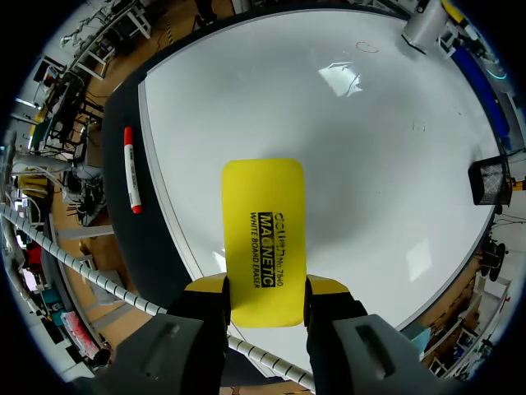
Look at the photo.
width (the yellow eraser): 0.042 meters
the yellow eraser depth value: 0.091 meters
